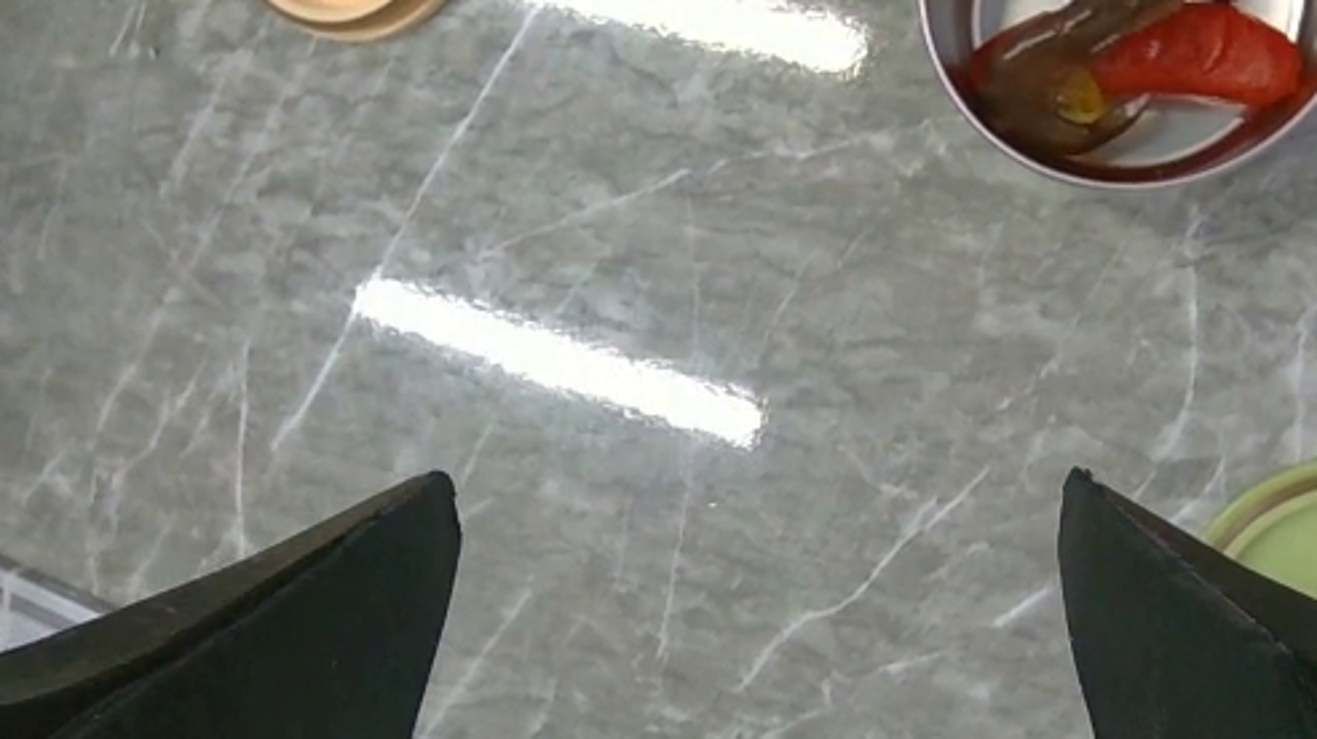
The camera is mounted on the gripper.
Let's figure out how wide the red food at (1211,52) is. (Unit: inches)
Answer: It measures about 1.0 in.
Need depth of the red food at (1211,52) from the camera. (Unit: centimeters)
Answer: Depth: 30.0 cm.
